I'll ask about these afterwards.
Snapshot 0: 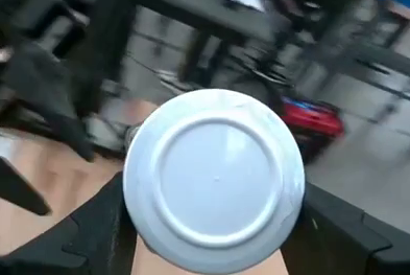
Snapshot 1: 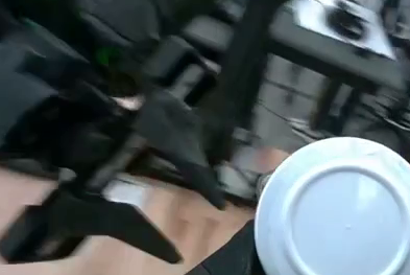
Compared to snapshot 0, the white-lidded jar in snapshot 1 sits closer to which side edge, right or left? right
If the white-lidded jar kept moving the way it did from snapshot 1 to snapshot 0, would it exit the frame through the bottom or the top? the top
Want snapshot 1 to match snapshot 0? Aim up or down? down
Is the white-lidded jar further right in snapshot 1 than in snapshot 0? yes
